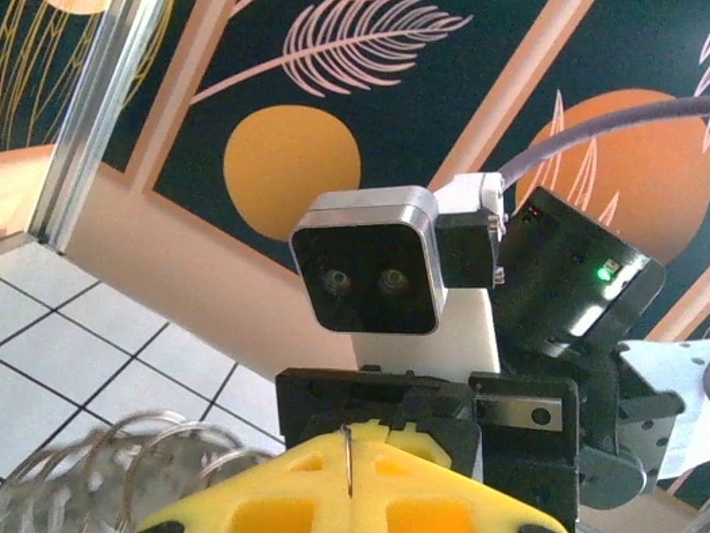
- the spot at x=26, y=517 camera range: 37.0 centimetres
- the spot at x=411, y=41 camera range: 61.9 centimetres
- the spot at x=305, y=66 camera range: 63.8 centimetres
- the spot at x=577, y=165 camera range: 64.5 centimetres
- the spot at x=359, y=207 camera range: 16.2 centimetres
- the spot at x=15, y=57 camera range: 50.6 centimetres
